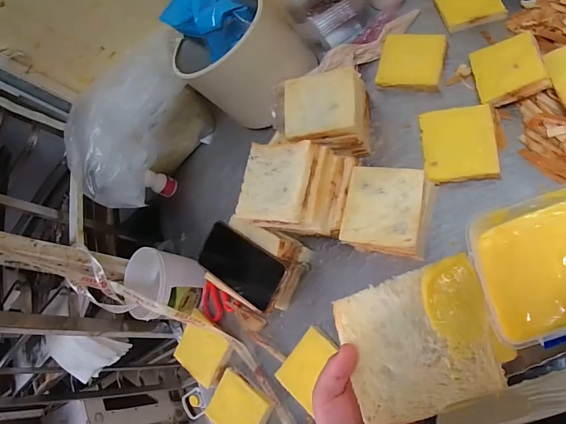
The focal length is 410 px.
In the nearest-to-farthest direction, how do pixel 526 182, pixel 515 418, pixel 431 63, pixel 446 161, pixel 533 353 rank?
pixel 515 418, pixel 533 353, pixel 526 182, pixel 446 161, pixel 431 63

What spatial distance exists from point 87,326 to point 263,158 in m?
0.543

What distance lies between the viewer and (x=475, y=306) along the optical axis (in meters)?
0.248

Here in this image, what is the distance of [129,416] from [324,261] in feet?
3.783

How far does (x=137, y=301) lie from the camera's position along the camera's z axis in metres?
0.657

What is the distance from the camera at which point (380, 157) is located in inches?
24.82

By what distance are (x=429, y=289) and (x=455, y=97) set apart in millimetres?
424

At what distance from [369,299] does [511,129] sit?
1.323 feet

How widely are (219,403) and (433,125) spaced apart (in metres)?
0.574

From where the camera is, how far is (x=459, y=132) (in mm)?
536

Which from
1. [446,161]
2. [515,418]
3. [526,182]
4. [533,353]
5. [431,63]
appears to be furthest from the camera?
[431,63]

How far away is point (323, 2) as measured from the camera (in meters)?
0.752

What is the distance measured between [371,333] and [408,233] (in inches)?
9.74

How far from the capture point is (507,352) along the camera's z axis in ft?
1.450

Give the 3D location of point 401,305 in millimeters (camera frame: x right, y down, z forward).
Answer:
(84, 67, 278)

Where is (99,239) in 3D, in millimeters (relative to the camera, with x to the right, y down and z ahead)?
(-397, 38, 809)

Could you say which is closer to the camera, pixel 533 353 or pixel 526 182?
pixel 533 353

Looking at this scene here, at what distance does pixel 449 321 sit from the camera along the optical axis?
255 millimetres

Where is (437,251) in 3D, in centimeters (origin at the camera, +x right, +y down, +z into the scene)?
(21.7, 5.4, 54.1)

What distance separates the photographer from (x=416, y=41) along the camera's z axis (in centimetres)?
61.8

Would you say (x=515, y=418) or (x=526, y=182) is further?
(x=526, y=182)

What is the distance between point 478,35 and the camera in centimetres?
60.4
